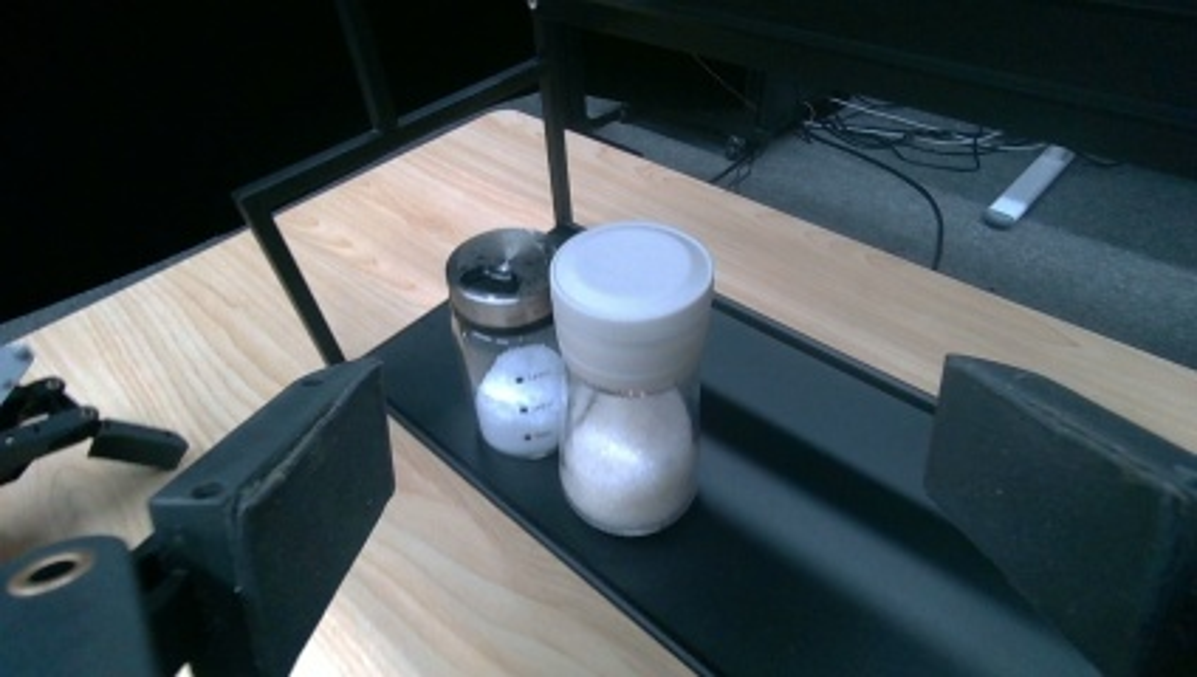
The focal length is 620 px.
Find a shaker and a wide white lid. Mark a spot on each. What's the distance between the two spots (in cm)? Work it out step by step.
Shaker: at (495, 269), depth: about 26.5 cm
Wide white lid: at (633, 269), depth: about 21.0 cm
Difference across the image: about 5.7 cm
Depth difference = 26.5 - 21.0 = 5.5 cm
Total distance = sqrt(difference across the image^2 + depth difference^2) = sqrt(5.7^2 + 5.5^2) = 7.9 cm
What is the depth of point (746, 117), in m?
1.92
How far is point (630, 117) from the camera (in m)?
2.20
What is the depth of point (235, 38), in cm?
74.3
